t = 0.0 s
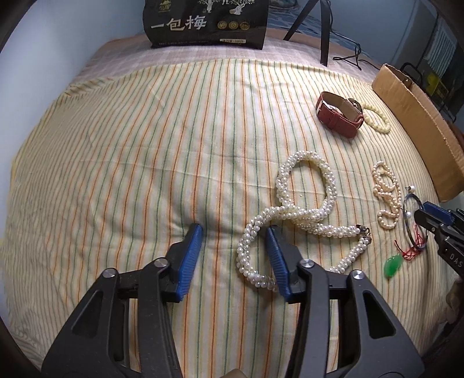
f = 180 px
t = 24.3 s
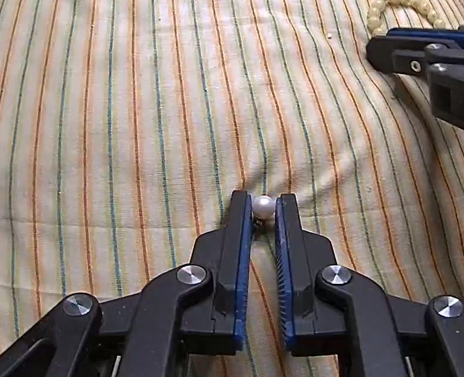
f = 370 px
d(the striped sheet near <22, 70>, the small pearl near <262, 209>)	10.8cm
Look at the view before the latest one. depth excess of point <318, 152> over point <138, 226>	3.5cm
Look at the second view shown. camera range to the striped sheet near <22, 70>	12.4cm
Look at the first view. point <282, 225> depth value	11.8cm
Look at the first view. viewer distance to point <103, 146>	13.9cm
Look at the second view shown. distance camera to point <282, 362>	11.2cm
